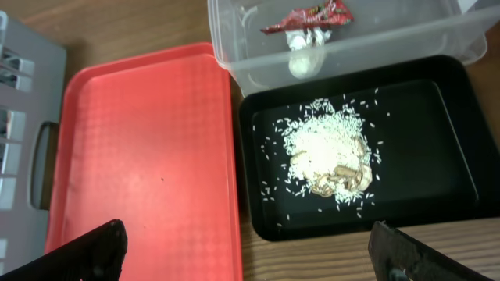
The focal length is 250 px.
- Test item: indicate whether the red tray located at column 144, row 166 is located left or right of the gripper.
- Left
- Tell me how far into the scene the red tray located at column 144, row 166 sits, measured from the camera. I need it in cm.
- 38.8 cm
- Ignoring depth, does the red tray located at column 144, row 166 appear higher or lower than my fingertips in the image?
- Higher
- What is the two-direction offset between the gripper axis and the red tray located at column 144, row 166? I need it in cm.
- Left 15.9 cm, then down 12.7 cm
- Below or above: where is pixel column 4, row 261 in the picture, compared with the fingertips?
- Below
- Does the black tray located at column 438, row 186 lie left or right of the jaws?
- Right
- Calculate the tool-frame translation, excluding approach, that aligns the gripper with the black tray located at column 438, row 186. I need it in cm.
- Right 22.5 cm, then down 10.2 cm
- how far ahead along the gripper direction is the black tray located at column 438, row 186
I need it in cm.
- 17.8 cm
